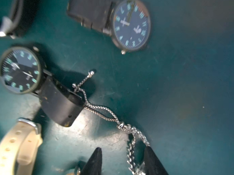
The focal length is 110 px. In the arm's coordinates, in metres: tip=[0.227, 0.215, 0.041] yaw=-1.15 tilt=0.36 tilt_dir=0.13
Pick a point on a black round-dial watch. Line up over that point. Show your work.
Black round-dial watch: at (20, 70)
Going straight down, the gripper lands at: (117, 135)
Offset right in the picture ~ -0.088 m
Offset up in the picture ~ 0.067 m
Picture right, in the arm's axes = (cos(yaw), sin(yaw)) = (cos(-1.15), sin(-1.15)) = (0.408, -0.913)
Picture up, in the arm's axes = (-sin(yaw), cos(yaw)) = (0.913, 0.408)
Move = offset right * picture right + offset up * picture up = -0.088 * (0.408, -0.913) + 0.067 * (0.913, 0.408) = (0.025, 0.108) m
Goal = tip + move = (0.227, 0.215) + (0.025, 0.108) = (0.252, 0.323) m
Distance to move = sqrt(0.025**2 + 0.108**2) = 0.111 m
Lined up before the move (within 0.02 m)? 0.111 >= 0.02, so no
